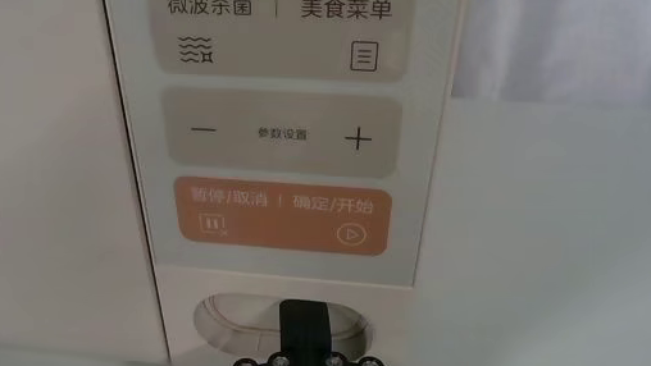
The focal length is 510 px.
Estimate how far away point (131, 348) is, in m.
0.182
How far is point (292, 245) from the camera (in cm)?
14.4
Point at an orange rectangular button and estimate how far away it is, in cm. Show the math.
Location: (277, 215)
Edge pixels: (176, 207), (388, 223)
Apparent size = sqrt((388 - 176)**2 + (223 - 207)**2) = 213 px
Actual size ~ 5.9 cm
Distance from the camera = focal length * actual size / apparent size = 510 * 5.9 / 213 = 14.1 cm
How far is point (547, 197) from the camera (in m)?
0.289
